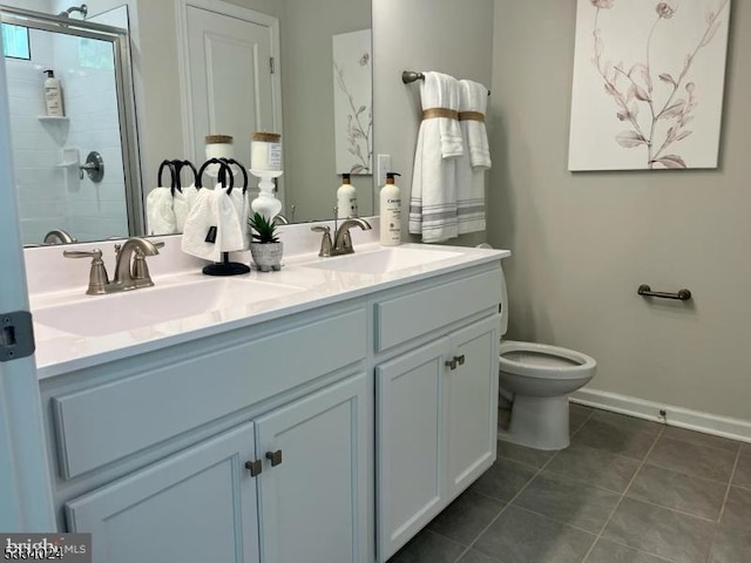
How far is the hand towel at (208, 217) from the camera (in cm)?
152.1
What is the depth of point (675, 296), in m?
2.576
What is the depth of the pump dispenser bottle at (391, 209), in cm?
220.3
